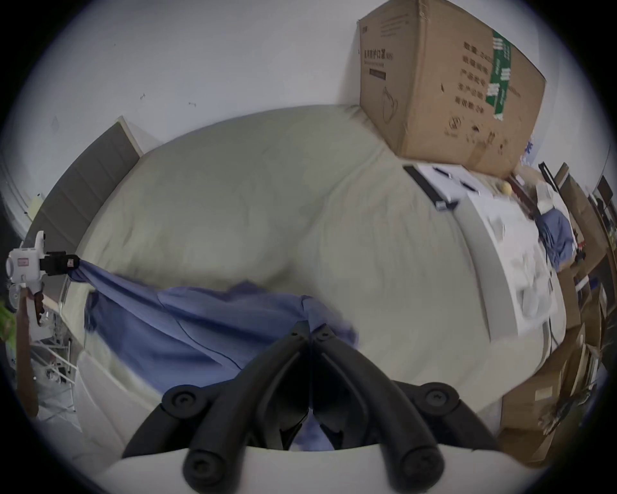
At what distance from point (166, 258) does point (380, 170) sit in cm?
51.8

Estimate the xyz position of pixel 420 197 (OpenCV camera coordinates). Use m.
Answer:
(0.244, -0.108, 0.339)

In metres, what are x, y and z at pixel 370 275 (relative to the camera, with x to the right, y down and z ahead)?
(0.092, 0.041, 0.259)

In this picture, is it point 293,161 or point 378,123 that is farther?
point 378,123

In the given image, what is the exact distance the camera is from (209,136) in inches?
26.29

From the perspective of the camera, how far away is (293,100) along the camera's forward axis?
0.758 m

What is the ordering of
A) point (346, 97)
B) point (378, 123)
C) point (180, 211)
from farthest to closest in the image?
point (346, 97) → point (378, 123) → point (180, 211)

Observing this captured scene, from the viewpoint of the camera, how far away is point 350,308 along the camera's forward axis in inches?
9.26

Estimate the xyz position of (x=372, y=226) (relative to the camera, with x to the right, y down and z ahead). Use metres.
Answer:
(0.112, -0.037, 0.306)

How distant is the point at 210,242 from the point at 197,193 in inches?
7.54

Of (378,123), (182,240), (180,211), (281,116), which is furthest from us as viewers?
(281,116)

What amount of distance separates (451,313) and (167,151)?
4.062 feet

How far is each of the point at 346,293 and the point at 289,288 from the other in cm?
8.2

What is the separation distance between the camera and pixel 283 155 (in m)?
0.459

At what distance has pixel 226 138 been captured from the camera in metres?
0.608

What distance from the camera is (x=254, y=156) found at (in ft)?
1.561

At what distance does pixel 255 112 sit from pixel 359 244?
0.966 meters

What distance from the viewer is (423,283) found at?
0.791 feet

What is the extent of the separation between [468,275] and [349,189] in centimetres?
28.3

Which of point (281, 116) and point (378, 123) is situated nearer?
point (378, 123)

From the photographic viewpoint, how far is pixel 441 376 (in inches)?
6.46

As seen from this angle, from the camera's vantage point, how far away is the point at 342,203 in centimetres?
33.9
